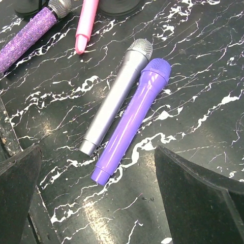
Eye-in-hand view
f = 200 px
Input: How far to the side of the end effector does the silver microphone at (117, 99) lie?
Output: Right 3.3 cm.
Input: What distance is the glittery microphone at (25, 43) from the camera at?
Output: 45.3 cm.
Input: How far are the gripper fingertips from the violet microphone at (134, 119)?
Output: 18.4 cm.
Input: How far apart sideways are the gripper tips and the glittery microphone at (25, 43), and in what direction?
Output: Left 16.8 cm.
